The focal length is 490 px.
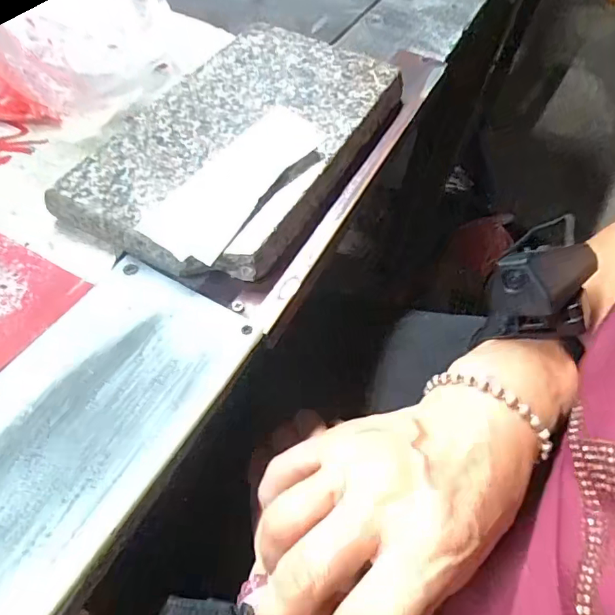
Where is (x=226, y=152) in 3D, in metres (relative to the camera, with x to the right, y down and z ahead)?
(-0.053, -0.100, 0.320)

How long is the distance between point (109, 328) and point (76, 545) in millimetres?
104

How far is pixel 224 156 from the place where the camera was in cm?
31.8

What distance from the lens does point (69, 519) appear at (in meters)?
0.20

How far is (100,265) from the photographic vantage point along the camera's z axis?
29.0 centimetres

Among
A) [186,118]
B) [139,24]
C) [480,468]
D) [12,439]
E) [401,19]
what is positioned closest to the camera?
[480,468]

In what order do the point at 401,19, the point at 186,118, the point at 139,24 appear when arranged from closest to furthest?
the point at 186,118, the point at 139,24, the point at 401,19

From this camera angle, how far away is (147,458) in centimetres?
22.2

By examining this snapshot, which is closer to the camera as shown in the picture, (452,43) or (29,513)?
(29,513)

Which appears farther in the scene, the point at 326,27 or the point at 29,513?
the point at 326,27

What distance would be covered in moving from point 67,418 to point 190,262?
97mm

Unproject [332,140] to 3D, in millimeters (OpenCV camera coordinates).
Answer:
(16, -111, 328)

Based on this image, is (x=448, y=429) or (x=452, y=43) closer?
(x=448, y=429)

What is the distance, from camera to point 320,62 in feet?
1.26

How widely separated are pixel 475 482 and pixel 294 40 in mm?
366

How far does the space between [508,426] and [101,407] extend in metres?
0.19

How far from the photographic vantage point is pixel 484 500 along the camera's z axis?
188mm

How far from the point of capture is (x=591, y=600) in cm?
16.6

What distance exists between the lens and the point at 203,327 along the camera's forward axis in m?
0.26

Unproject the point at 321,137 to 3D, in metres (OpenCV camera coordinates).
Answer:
(0.009, -0.112, 0.325)

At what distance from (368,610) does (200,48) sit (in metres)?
0.47

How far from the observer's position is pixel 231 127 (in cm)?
33.3

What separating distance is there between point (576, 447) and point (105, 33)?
48.3cm
